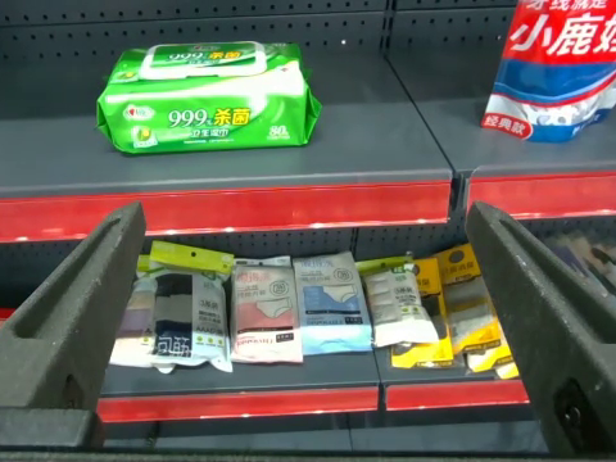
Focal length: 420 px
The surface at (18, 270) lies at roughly 78.8 cm from the camera.
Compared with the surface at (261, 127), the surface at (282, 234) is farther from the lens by 41.0 cm.
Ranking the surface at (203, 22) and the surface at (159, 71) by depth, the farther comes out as the surface at (203, 22).
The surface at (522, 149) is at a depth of 42.1 cm.
